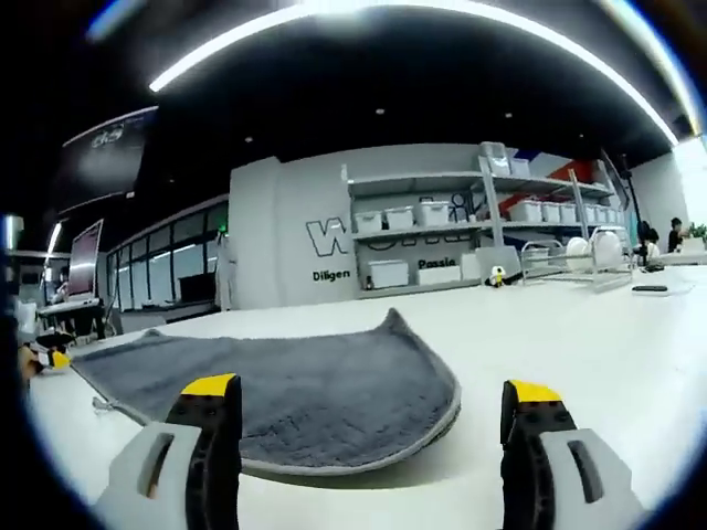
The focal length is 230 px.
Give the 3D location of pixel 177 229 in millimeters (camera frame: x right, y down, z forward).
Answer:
(-3849, -961, 3463)

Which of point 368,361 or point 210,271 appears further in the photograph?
point 210,271

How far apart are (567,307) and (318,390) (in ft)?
1.557

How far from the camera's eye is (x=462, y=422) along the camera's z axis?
0.129m

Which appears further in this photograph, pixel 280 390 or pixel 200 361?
pixel 200 361

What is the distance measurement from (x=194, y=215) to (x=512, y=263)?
5016 millimetres

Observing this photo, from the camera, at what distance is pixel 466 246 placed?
2772 mm

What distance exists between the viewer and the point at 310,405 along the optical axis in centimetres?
17.6

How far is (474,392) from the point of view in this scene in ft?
0.548

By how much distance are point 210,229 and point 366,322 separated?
417.6 centimetres

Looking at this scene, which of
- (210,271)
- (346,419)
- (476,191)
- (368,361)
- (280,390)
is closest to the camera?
(346,419)

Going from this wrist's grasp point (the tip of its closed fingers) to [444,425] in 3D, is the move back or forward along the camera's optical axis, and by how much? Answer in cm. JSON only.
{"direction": "back", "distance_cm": 3.2}

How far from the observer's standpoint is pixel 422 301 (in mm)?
774

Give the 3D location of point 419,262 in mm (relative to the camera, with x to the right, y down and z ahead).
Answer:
(625, -175, 2798)

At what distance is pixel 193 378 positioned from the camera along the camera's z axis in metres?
0.217

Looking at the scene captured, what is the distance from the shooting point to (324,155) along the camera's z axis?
288.4 centimetres

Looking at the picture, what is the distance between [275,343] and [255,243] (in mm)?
2664

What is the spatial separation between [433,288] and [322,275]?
136.7 centimetres

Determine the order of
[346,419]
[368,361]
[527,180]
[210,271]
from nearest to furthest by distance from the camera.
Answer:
[346,419] < [368,361] < [527,180] < [210,271]

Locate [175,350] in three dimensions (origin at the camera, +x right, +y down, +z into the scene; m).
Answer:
(-0.394, 0.151, 0.336)

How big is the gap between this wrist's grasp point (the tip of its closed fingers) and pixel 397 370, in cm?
12.2

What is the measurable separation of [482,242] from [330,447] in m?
3.031

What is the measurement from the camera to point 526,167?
2167 millimetres

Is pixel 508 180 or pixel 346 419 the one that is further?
pixel 508 180

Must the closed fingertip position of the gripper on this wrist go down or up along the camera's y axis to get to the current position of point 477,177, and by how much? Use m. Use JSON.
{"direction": "up", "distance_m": 1.153}

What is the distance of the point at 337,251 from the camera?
2.853 m

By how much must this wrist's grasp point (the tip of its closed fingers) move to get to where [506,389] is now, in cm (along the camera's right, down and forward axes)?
(6.2, 0.4, -3.1)
